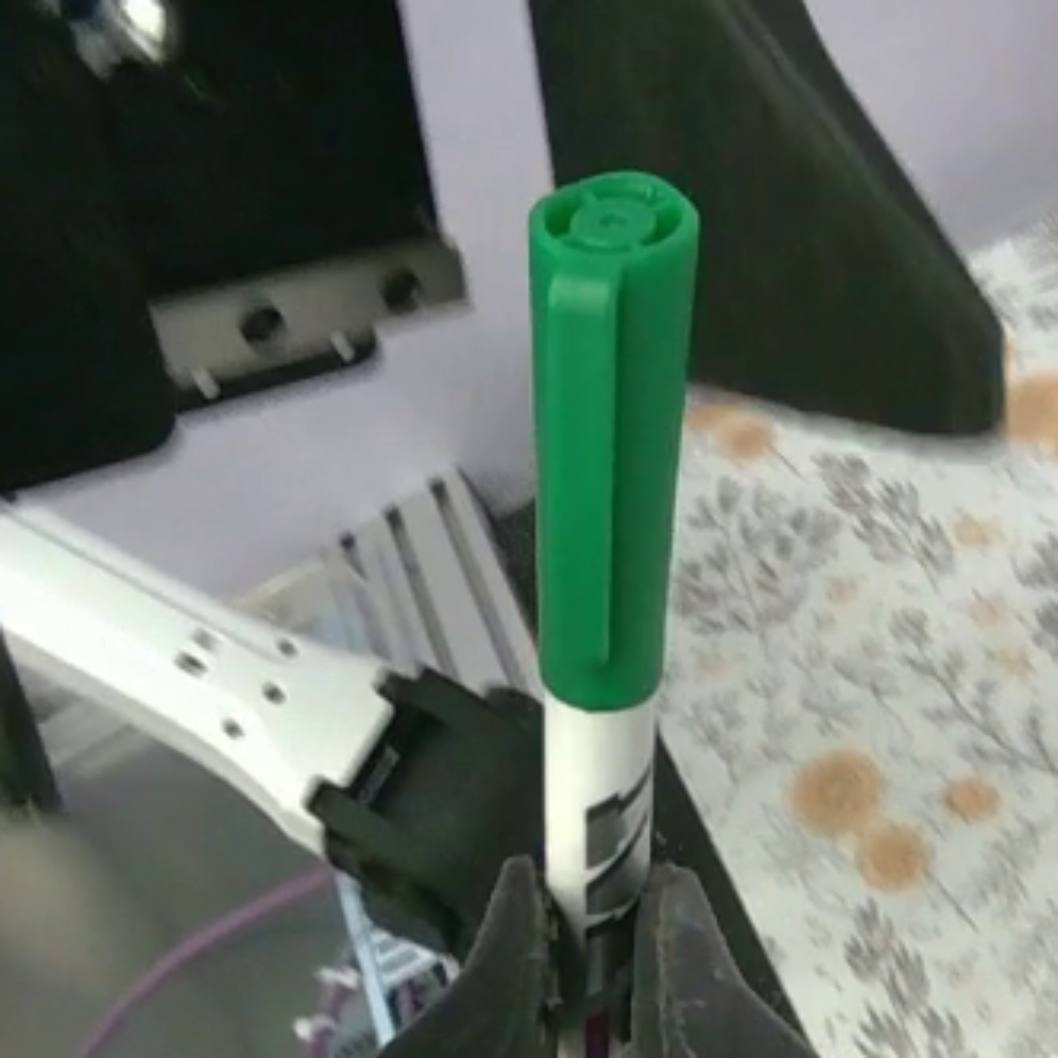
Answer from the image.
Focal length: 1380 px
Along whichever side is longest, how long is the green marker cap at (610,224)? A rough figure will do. approx. 4 centimetres
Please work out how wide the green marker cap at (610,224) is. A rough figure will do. approx. 1 centimetre
